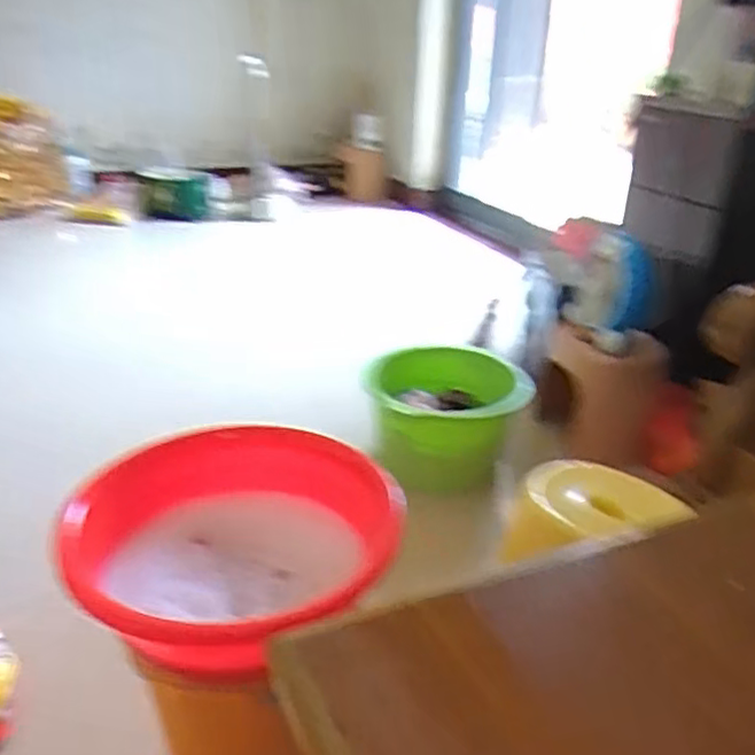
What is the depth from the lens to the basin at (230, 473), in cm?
85.0
